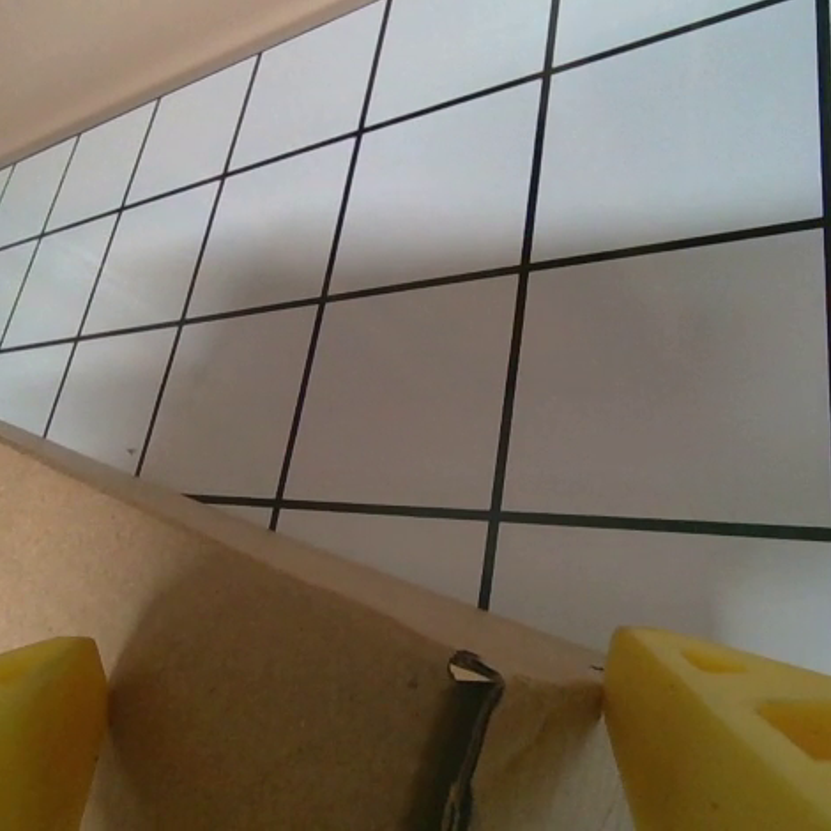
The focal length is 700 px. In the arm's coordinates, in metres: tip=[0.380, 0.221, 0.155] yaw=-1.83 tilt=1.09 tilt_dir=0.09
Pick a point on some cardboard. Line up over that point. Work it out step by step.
Cardboard: pixel (297, 690)
Where the gripper would land: (350, 671)
Error right in the image: about 0.002 m
Error up in the image: about -0.004 m
Image right, in the arm's axes = (cos(yaw), sin(yaw)) = (cos(-1.83), sin(-1.83)) = (-0.256, -0.967)
Image up, in the arm's axes = (-sin(yaw), cos(yaw)) = (0.967, -0.256)
Move = error right * image right + error up * image up = 0.002 * (-0.256, -0.967) + (-0.004) * (0.967, -0.256) = (-0.004, -0.001) m
Goal = tip + move = (0.380, 0.221) + (-0.004, -0.001) = (0.376, 0.220) m
Distance to move = sqrt((-0.004)^2 + (-0.001)^2) = 0.004 m
Lined up to begin with (within 0.02 m)? 0.004 < 0.02, so yes
